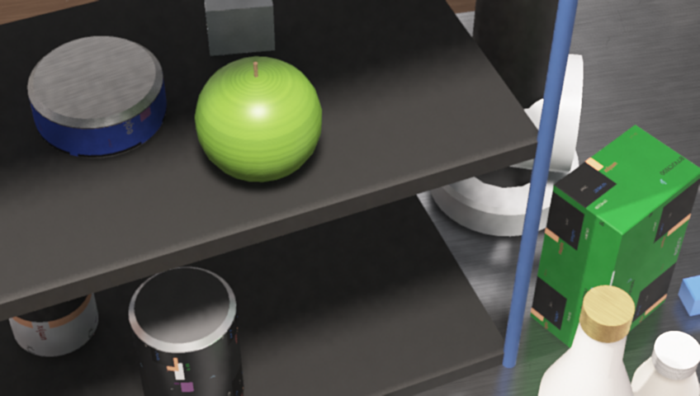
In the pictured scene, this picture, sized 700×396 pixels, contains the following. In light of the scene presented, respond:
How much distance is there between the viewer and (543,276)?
1017 millimetres

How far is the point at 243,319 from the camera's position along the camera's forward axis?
1040 mm

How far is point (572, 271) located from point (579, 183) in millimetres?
76

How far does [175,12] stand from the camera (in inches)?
36.65

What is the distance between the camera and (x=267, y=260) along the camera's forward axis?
3.545ft

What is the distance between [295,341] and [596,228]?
9.92 inches

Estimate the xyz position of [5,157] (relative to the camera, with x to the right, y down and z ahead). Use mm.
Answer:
(-218, -25, 835)

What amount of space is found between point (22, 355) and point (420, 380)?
30.6 centimetres

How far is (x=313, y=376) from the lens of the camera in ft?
3.29

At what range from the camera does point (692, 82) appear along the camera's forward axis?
1248 millimetres

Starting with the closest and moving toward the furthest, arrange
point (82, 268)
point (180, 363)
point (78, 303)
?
point (82, 268) → point (180, 363) → point (78, 303)

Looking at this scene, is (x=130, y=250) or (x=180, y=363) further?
(x=180, y=363)

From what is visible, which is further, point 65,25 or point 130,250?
point 65,25

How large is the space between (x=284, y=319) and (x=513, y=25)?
0.949ft

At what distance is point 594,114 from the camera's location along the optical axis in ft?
4.00

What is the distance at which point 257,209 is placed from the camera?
0.81 metres

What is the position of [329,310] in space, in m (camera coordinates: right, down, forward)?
(-0.016, 0.089, 1.046)
